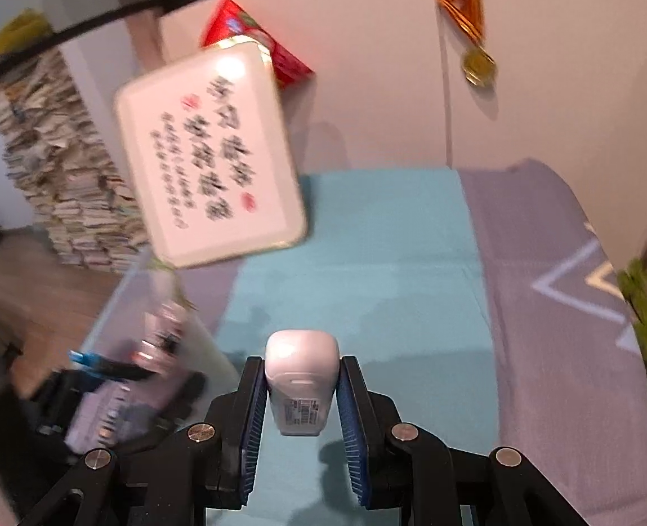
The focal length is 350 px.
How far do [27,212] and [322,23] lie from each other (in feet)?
8.089

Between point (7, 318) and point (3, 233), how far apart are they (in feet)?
5.274

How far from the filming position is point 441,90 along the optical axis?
1.715 feet

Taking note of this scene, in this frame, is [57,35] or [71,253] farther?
[71,253]

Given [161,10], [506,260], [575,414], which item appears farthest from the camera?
[161,10]

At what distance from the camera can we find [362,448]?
0.242ft

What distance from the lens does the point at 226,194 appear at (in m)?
0.369

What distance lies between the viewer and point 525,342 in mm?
250

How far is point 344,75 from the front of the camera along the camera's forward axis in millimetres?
546

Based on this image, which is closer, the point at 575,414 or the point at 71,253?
the point at 575,414

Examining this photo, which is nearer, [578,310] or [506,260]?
[578,310]

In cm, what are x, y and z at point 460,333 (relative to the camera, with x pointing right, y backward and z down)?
(11.6, -27.1, 5.8)

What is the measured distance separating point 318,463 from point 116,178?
102.5cm

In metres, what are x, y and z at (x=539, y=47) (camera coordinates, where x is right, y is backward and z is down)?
(0.360, -0.406, -0.355)

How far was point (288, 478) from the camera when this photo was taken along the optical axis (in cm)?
21.0

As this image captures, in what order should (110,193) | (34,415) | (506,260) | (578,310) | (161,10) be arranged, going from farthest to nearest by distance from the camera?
(110,193)
(161,10)
(506,260)
(578,310)
(34,415)

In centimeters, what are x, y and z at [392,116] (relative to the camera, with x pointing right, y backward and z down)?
(12.7, -58.4, -26.5)

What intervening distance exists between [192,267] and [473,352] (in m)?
0.321

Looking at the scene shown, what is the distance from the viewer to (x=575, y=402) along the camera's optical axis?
0.200 meters

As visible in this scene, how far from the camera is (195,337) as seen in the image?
21.2 centimetres

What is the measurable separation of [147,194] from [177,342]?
25.1cm

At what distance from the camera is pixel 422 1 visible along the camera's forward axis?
417 millimetres

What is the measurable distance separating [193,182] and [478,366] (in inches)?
13.39
